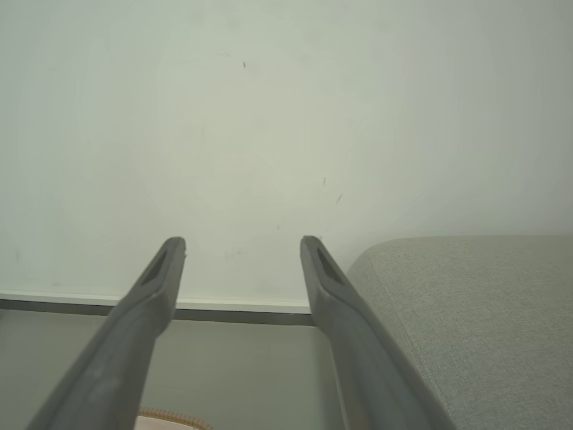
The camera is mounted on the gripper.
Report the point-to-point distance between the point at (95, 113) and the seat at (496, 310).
roughly 677 millimetres
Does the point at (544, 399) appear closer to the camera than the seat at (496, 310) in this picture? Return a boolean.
true
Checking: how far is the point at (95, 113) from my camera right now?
roughly 516 millimetres
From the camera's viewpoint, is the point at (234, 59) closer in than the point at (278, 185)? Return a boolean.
true
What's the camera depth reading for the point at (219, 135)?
roughly 535 millimetres
